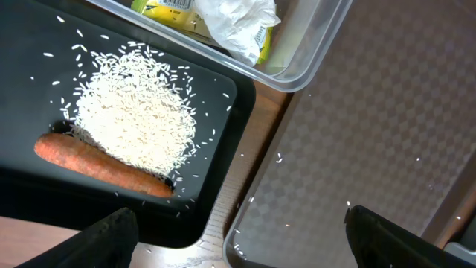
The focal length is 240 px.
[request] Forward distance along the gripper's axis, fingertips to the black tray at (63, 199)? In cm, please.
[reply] Still 11.6 cm.
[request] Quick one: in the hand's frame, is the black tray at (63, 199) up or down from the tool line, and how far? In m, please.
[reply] For the arm to point straight at the black tray at (63, 199), its up/down shift in the tool frame is 0.093 m down.
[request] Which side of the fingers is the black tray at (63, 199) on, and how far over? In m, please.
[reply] 0.177 m left to line up with the black tray at (63, 199).
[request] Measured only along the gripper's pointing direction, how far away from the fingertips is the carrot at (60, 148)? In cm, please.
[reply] 11.0 cm from the fingertips.
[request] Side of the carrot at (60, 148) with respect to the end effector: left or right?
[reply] Left, as far as I can tell.
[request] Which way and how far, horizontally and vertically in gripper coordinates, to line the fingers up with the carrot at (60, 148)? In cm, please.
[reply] To line the gripper up with the carrot at (60, 148) in its own frame, it should move 15.5 cm left and 3.0 cm down.
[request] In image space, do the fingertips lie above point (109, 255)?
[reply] Yes.
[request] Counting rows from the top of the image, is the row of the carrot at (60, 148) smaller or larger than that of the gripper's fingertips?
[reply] The row number is smaller for the carrot at (60, 148).
